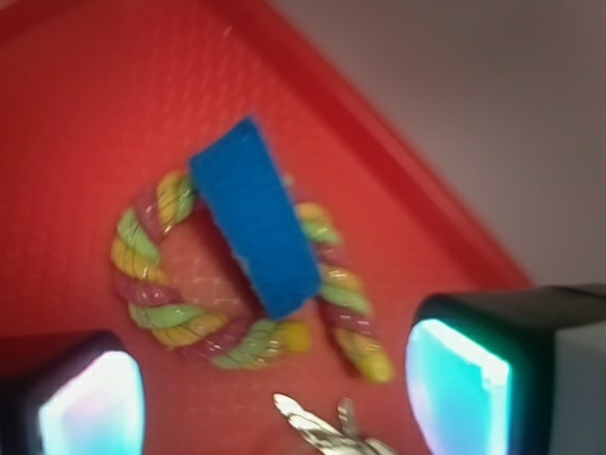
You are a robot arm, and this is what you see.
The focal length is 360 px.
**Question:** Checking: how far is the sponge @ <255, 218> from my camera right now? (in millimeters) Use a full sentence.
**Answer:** The image puts the sponge @ <255, 218> at a depth of 124 mm.

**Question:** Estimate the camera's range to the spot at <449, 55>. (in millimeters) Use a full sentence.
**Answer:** The camera sees the spot at <449, 55> at a depth of 223 mm.

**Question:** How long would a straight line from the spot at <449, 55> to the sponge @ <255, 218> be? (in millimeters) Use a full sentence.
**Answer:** The real-world distance between the spot at <449, 55> and the sponge @ <255, 218> is approximately 181 mm.

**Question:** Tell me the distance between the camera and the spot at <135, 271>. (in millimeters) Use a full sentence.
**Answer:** The spot at <135, 271> sits 119 mm from the camera.

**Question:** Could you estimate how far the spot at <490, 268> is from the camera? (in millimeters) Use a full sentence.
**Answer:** By my estimate, the spot at <490, 268> is 188 mm from the camera.

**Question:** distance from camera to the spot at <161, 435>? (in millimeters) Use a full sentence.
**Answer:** In camera coordinates, the spot at <161, 435> has a depth of 124 mm.

